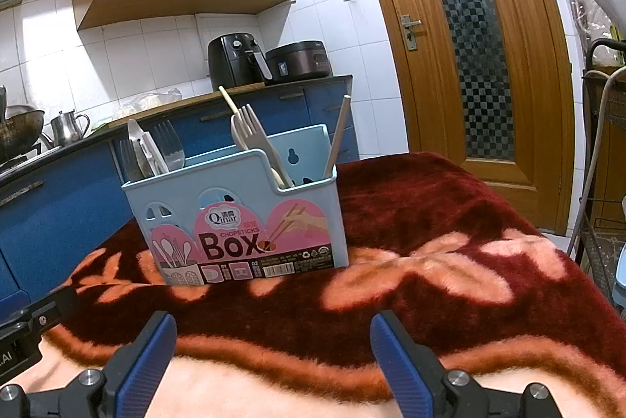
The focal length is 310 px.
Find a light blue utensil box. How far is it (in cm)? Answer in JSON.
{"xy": [230, 184], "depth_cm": 23.8}
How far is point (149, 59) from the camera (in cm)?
119.3
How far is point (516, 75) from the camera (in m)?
0.890
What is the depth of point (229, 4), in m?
1.284
